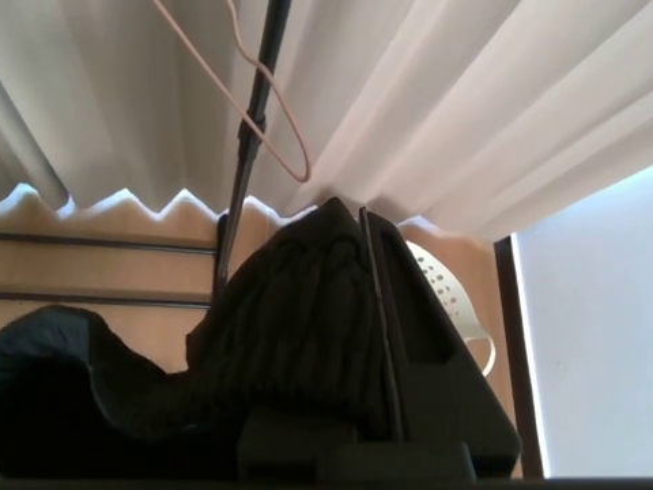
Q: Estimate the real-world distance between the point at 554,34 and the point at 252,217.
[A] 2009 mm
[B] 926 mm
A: B
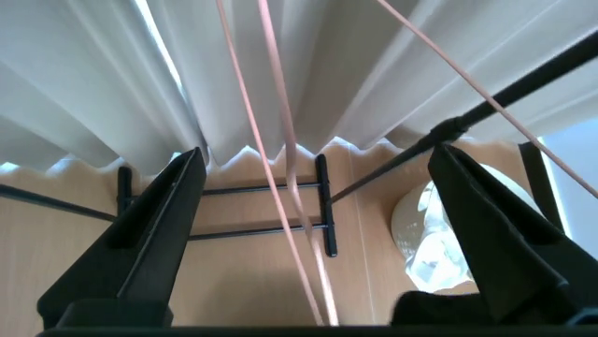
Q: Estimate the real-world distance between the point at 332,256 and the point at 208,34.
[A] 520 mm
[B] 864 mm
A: B
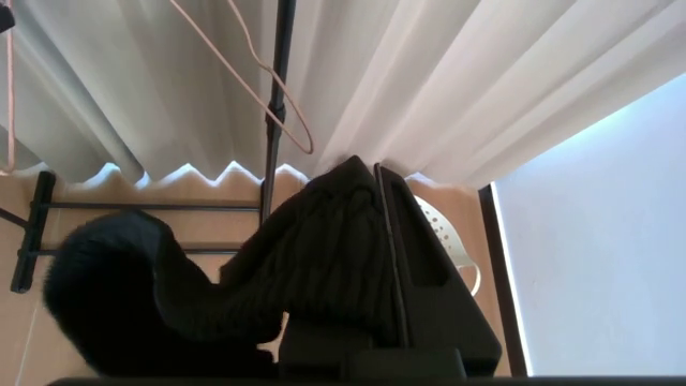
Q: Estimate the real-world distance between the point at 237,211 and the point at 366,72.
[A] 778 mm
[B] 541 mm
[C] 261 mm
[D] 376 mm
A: A
